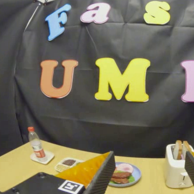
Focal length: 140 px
| 3D dist the surface at (51, 8) to the surface at (121, 24) | 88.3 centimetres |
| the surface at (190, 180) range from camera | 35.8 centimetres |
| farther from camera (the surface at (62, 175) vs the surface at (132, 165)) | The surface at (132, 165) |
| depth of the surface at (51, 8) | 115.3 centimetres |
| lens-to-surface at (91, 103) distance | 93.9 centimetres |
